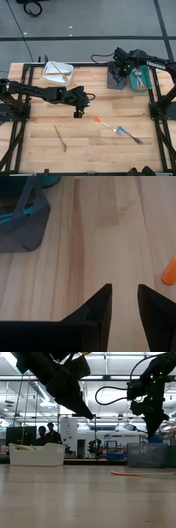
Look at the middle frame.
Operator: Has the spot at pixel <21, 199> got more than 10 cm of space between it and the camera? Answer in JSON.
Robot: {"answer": true}
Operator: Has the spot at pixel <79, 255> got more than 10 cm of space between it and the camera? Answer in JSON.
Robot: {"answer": true}
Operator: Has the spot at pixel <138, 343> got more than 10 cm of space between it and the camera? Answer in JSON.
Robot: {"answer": true}
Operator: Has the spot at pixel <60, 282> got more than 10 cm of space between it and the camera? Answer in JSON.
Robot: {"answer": true}
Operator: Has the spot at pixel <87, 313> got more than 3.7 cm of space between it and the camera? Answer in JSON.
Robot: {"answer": true}
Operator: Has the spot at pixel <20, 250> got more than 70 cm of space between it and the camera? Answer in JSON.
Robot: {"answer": false}
